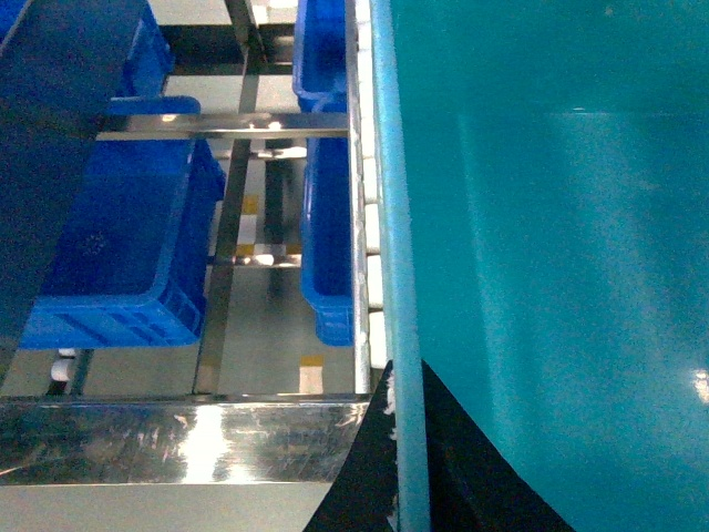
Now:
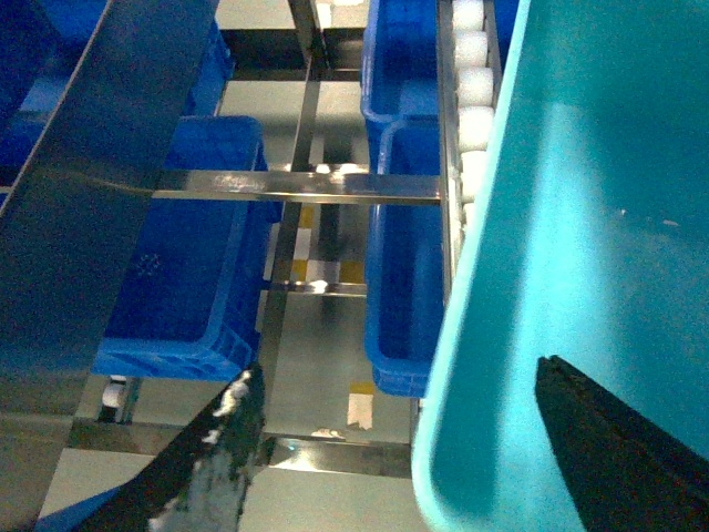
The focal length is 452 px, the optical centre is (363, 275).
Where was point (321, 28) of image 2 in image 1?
[257, 23]
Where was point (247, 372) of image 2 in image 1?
on the gripper
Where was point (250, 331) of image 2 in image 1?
[198, 295]
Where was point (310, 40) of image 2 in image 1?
[246, 35]
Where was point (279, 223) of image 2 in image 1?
[222, 201]
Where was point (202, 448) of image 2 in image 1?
on the gripper
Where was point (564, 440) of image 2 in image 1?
on the gripper
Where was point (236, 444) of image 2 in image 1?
on the gripper
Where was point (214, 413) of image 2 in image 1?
on the gripper
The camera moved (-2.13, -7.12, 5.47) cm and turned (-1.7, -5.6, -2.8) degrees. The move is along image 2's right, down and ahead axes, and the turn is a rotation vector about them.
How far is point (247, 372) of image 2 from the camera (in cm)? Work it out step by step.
Same point in image 1: it moves with the camera, so can't triangulate
Depth by eye ≈ 9.3 cm
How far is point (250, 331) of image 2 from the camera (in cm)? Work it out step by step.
Same point in image 1: (198, 295)
Lens distortion: small
With the camera's turn undone = (198, 295) rotated by (1.7, 5.6, 2.8) degrees = (246, 274)
Disparity in y = 274 − 331 = -57 px
Pixels from centre = 274 − 275 = -1 px
Depth = (focal length × move down − pixels from centre × move ahead) ÷ disparity = (452 × (-7.12) − (-1) × 5.47) ÷ (-57) = (-3218.24 − (-5.47)) ÷ (-57) = -3212.77 ÷ (-57) = 56.4 cm
